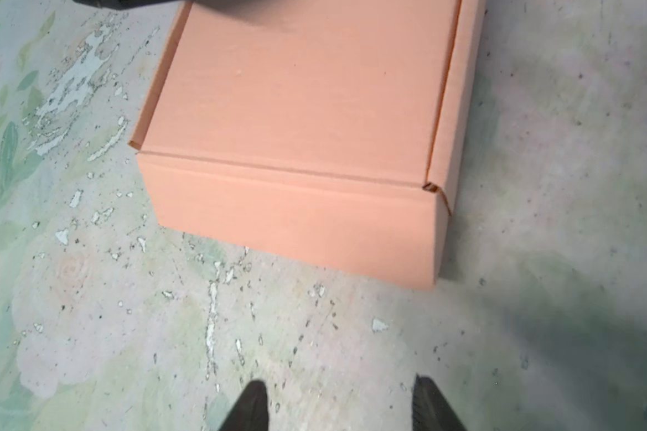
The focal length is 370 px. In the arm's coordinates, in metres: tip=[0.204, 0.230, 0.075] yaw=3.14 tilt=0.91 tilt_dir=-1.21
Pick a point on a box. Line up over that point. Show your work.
Box: pixel (311, 107)
Where the gripper would land: (397, 375)
Offset right in the picture ≈ -0.016 m
Offset up in the picture ≈ 0.094 m
Picture right, in the arm's axes = (cos(yaw), sin(yaw)) = (cos(3.14), sin(3.14)) = (-1.000, 0.002)
Picture up, in the arm's axes = (-sin(yaw), cos(yaw)) = (-0.002, -1.000)
Move = offset right · picture right + offset up · picture up = -0.016 · (-1.000, 0.002) + 0.094 · (-0.002, -1.000) = (0.016, -0.094) m
New position = tip + move = (0.204, 0.230) + (0.016, -0.094) = (0.220, 0.136) m
Length of the move = √(0.016² + (-0.094)²) = 0.095 m
Lined up to begin with (within 0.02 m)? 0.095 ≥ 0.02, so no
